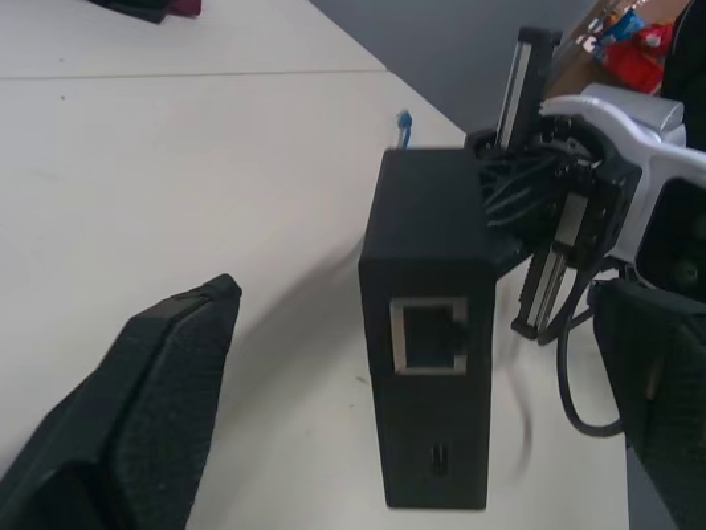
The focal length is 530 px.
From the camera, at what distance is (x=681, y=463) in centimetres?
7.2

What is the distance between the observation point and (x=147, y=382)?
0.07 metres

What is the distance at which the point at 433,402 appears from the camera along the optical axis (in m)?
0.10

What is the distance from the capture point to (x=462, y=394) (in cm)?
9.5

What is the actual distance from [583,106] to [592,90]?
29mm

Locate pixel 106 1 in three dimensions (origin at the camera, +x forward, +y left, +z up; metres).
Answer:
(0.353, 0.168, 0.180)

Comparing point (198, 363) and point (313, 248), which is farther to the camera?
point (313, 248)

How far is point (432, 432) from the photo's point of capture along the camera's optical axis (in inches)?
3.94

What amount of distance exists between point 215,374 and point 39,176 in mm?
183

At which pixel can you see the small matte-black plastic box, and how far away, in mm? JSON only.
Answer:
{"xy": [429, 330], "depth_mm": 91}

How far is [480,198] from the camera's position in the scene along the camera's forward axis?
0.356ft

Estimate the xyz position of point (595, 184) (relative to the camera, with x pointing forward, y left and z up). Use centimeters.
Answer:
(16.0, -7.6, 2.5)

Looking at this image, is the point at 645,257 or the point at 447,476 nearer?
the point at 447,476

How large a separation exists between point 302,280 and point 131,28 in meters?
0.23

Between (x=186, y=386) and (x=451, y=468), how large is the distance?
0.06 m

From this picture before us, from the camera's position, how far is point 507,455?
27.4 centimetres

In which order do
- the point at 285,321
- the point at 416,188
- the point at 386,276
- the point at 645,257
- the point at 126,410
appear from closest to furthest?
the point at 126,410 → the point at 386,276 → the point at 416,188 → the point at 645,257 → the point at 285,321

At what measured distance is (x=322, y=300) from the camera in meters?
0.27
